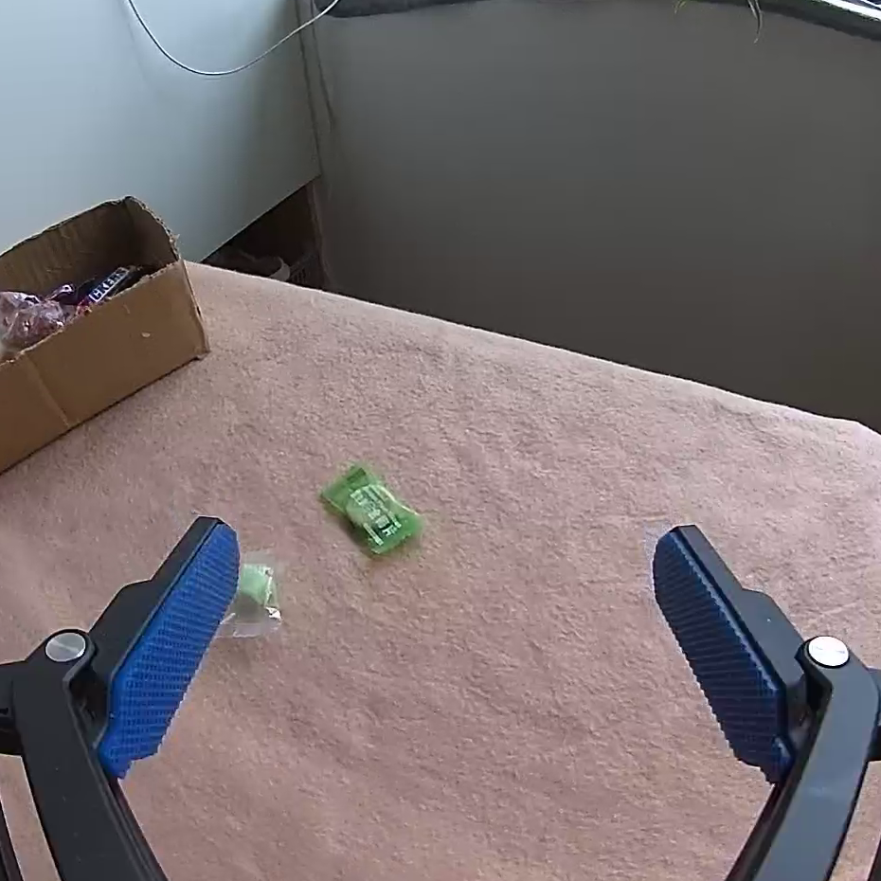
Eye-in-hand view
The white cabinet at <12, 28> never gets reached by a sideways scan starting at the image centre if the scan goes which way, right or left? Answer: right
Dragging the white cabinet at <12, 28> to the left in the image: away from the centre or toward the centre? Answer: away from the centre
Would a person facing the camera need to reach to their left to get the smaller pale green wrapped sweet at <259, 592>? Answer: no
